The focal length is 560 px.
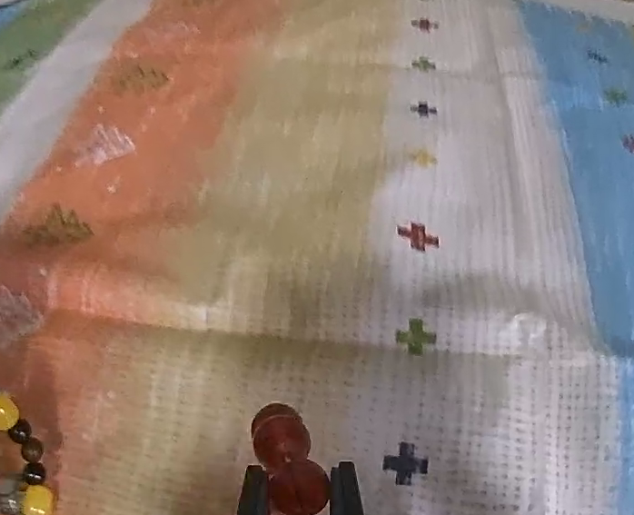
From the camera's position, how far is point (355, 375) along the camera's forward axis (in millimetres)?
215

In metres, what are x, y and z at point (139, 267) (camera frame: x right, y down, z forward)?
(-0.084, 0.003, 0.258)

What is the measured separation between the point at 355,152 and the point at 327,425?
0.161 m

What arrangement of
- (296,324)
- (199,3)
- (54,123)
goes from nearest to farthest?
(296,324), (54,123), (199,3)

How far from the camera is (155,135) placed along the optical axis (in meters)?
0.328

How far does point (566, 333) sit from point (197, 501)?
0.163 m

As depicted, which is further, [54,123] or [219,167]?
[54,123]

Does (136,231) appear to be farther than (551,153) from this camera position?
No

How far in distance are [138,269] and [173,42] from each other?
22.8 cm

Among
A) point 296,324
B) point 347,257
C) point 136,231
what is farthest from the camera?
point 136,231

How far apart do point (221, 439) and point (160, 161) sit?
0.175 meters

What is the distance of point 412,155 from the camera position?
0.996ft

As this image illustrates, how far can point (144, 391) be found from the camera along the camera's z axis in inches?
8.49

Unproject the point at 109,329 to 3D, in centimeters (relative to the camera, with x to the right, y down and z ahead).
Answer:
(-9.3, 3.0, 23.7)

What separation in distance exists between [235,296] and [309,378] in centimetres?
5.2

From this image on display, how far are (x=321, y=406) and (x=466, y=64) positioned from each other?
27.7cm

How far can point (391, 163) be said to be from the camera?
0.983ft

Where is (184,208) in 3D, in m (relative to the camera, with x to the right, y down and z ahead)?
(-0.068, -0.027, 0.284)

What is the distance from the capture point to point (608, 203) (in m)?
0.281

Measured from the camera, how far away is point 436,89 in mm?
349

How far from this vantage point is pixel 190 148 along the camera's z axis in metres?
0.318

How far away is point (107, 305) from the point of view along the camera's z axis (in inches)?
9.63

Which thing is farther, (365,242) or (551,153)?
(551,153)
